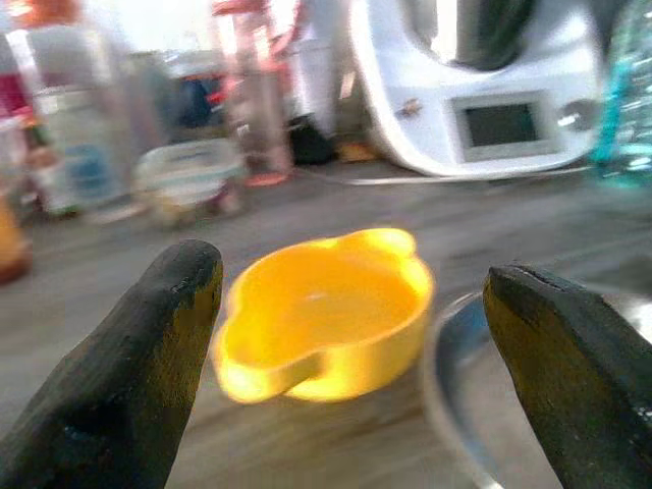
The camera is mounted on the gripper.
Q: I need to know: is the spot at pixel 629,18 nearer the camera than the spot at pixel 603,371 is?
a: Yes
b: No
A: b
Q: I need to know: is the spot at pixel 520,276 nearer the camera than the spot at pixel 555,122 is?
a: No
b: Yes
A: b
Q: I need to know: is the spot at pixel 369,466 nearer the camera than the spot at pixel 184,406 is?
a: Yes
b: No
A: b
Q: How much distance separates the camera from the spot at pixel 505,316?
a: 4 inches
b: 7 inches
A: a
